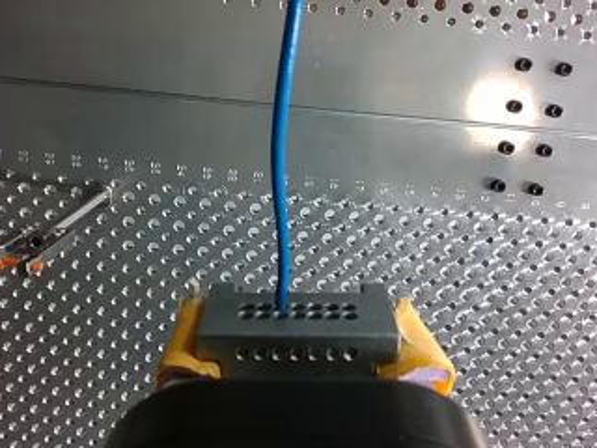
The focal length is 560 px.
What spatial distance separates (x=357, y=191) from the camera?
44.4 centimetres

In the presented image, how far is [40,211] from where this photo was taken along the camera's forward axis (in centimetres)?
44.2

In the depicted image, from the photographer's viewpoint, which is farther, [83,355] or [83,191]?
[83,355]

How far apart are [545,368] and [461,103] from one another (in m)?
0.246

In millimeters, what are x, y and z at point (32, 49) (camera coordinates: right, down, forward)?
(-192, -126, 409)

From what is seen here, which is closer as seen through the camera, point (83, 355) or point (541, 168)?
point (541, 168)

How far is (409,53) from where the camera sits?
0.415 meters

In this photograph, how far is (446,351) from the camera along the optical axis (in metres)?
0.486

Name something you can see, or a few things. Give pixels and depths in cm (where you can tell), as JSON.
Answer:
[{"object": "grey connector", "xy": [297, 323]}, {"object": "orange-tipped clip", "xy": [12, 254], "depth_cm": 29.3}]

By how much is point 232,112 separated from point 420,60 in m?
0.144

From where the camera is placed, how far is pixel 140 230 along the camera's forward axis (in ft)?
1.473

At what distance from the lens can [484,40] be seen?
0.414 meters

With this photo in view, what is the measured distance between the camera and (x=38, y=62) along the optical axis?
411mm

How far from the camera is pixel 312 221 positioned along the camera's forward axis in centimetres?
44.9

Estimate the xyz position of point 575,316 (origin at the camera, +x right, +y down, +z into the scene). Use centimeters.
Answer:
(23.4, 7.8, 47.8)

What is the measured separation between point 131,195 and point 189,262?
0.231 ft

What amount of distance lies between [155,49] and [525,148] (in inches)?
11.29

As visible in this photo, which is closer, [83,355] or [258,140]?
[258,140]
